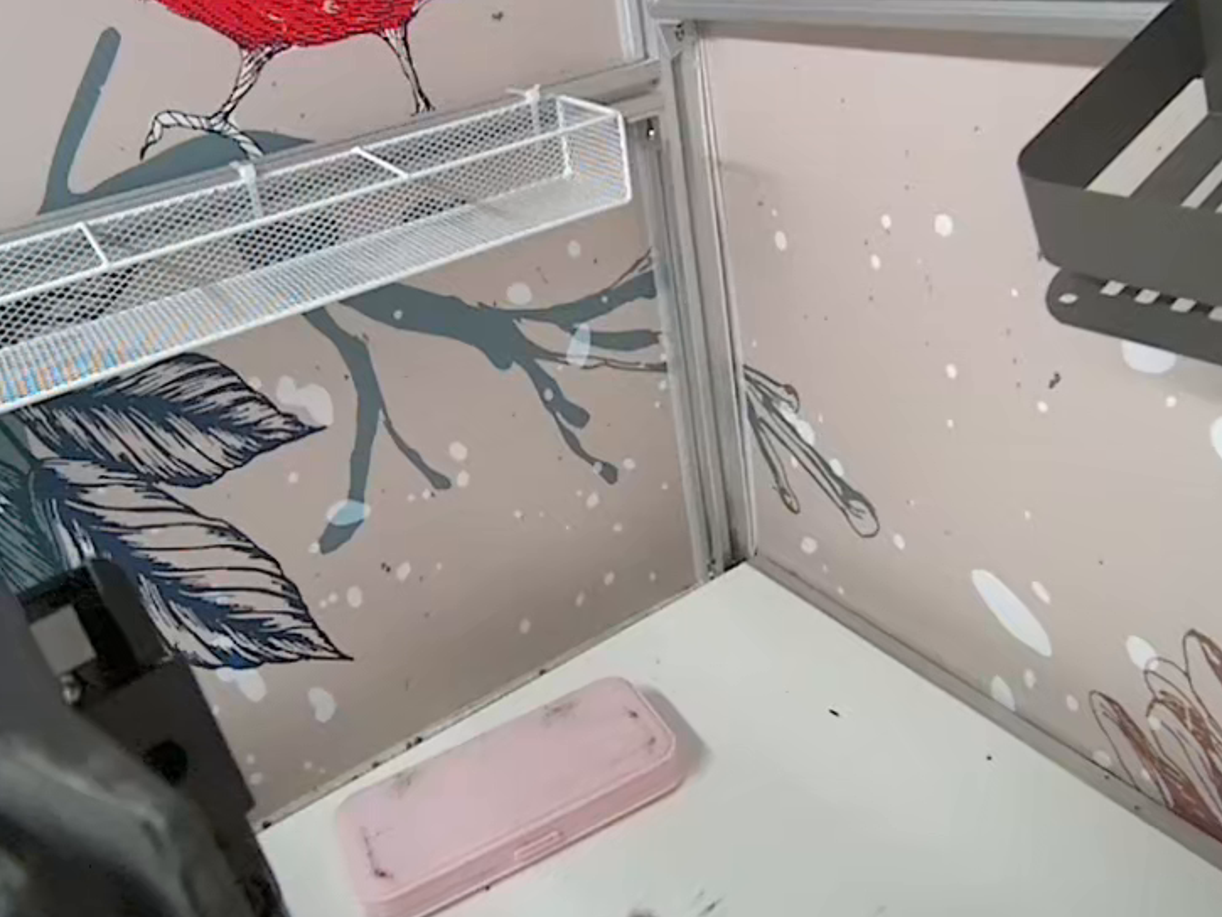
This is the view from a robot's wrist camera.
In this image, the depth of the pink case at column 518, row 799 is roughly 676 mm.
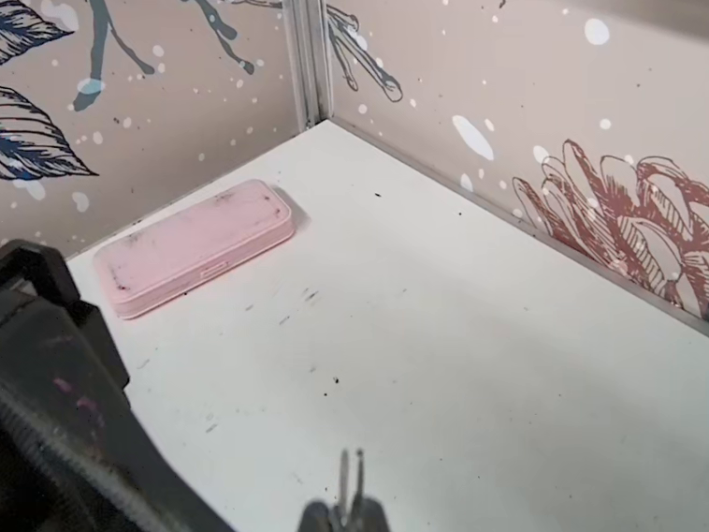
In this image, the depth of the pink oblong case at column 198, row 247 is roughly 655 mm.
